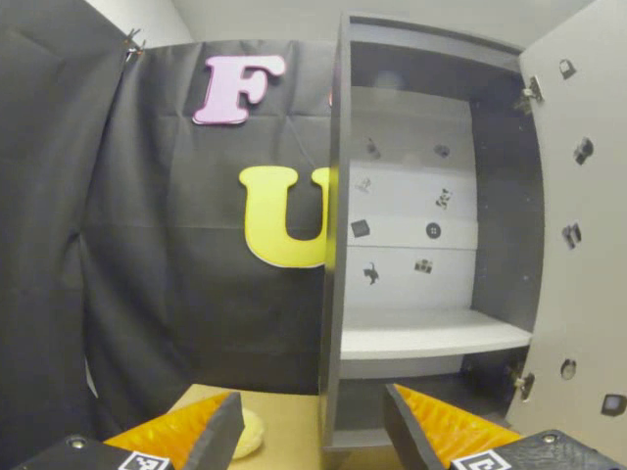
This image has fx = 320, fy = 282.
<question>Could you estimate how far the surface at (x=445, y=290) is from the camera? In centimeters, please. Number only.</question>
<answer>70.5</answer>
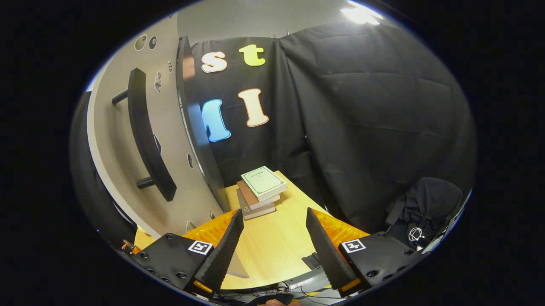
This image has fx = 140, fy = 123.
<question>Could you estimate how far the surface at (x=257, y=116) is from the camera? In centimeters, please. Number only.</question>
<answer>91.0</answer>
